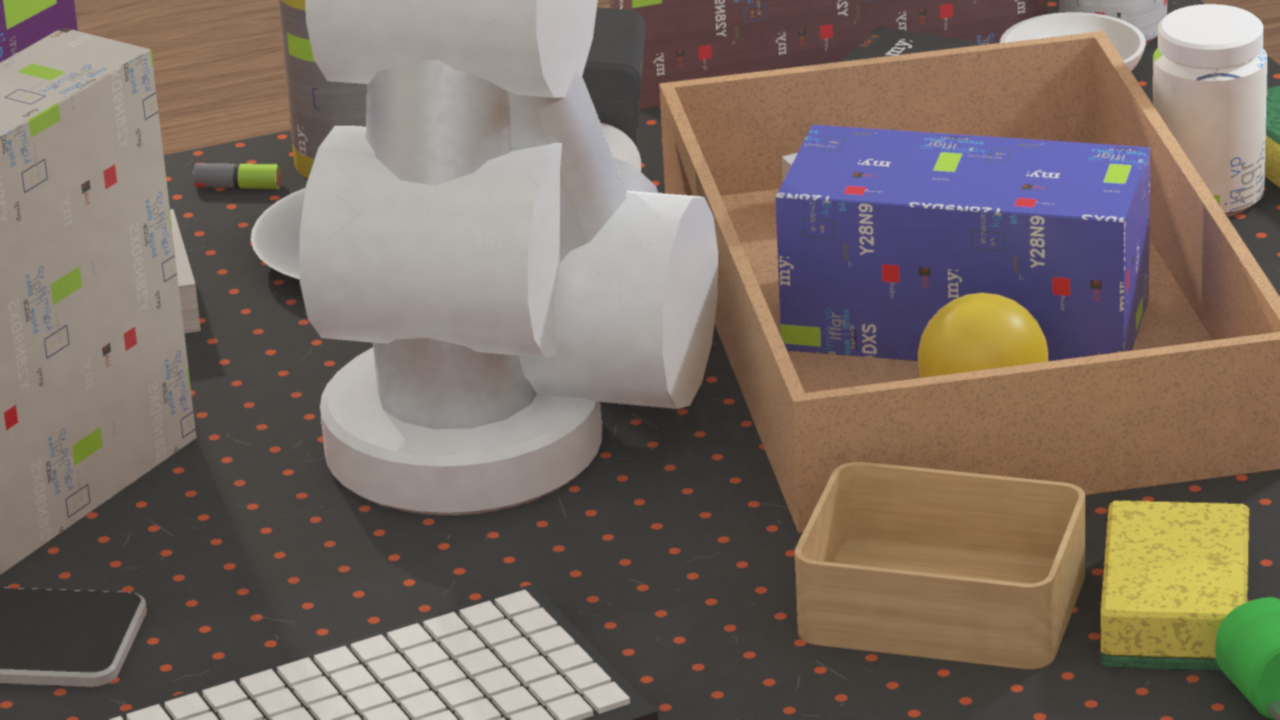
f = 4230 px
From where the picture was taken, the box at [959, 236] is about 2.21 metres away.
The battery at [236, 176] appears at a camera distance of 2.47 metres.
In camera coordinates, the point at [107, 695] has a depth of 2.01 metres.
